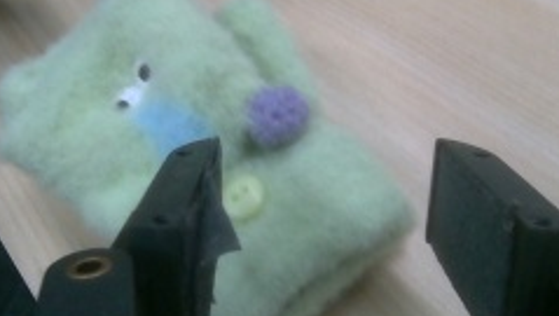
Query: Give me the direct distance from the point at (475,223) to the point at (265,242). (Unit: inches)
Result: 2.2 inches
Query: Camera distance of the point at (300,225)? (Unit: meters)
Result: 0.125 meters
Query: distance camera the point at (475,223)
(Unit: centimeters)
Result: 8.3 centimeters
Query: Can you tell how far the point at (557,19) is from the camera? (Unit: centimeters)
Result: 17.2 centimeters
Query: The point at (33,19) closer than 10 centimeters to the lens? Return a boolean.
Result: False
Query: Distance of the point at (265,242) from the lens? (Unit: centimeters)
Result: 12.7 centimeters
